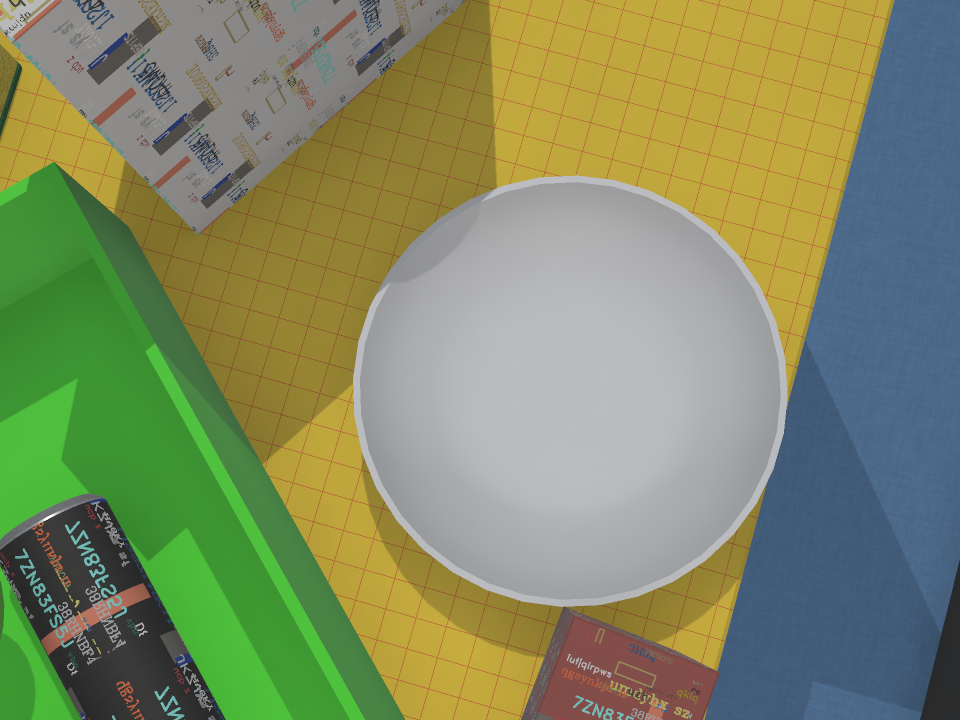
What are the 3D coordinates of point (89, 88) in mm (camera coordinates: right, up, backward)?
(-133, 92, -543)

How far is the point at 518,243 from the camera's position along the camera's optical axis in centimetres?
72.8

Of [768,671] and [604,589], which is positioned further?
[768,671]

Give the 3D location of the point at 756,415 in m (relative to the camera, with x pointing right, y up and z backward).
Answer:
(0.122, -0.024, -0.702)

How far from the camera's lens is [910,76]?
168.9 cm

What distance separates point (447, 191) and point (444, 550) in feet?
0.57

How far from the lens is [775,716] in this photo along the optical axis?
1604 millimetres

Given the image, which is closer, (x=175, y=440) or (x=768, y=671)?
(x=175, y=440)

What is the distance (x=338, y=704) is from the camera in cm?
71.7

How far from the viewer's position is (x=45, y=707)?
72.1cm

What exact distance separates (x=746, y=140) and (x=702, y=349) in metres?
0.10

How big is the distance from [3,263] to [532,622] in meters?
0.28

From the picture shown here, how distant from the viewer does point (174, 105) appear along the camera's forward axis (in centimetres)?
60.7

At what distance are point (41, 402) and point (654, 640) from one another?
303 mm

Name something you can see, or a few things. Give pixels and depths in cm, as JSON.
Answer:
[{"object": "bowl", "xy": [570, 391], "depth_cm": 73.2}]

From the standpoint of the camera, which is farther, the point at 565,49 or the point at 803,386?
the point at 803,386

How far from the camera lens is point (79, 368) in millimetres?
741

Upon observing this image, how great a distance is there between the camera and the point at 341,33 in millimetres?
675
